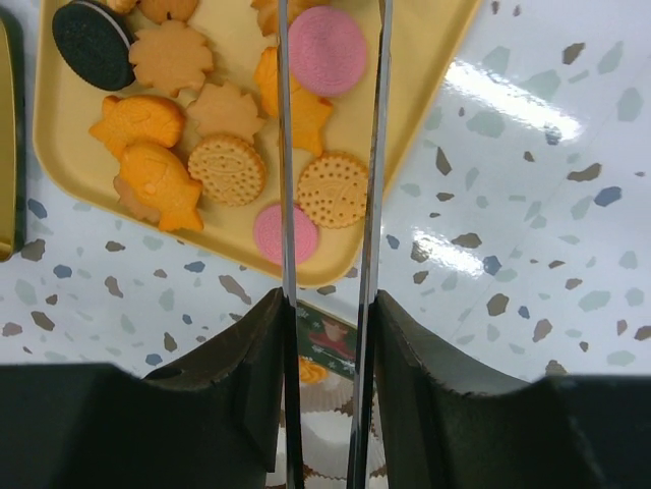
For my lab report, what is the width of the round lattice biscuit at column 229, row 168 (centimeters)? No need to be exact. 4 cm
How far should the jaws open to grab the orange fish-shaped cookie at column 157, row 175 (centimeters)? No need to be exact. 3 cm
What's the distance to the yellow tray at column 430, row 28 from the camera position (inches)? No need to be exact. 9 in
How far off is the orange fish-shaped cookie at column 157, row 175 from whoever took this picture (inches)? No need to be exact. 9 in
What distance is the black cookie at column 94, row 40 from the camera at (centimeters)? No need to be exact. 21 cm
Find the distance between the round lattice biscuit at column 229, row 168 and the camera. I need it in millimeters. 241 mm
